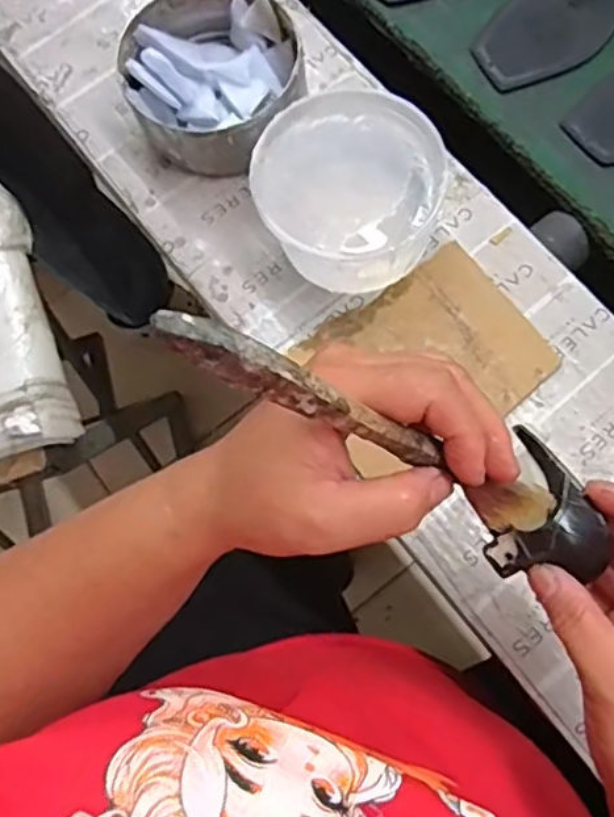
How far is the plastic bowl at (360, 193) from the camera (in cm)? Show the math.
Edges: (348, 89), (348, 295)
True span across the line of sight ≈ 13.1 cm
Span in the image = 295 - 89 = 206 px
Focal length ≈ 760 px
Distance = focal length × true span / span in the image = 760 × 13.1 / 206 = 48.3 cm
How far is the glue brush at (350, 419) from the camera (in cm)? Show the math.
Edges: (150, 318), (546, 523)
True span across the line of sight ≈ 15.7 cm
Span in the image = √((546 - 150)² + (523 - 318)²) = 446 px
Distance = focal length × true span / span in the image = 760 × 15.7 / 446 = 26.8 cm
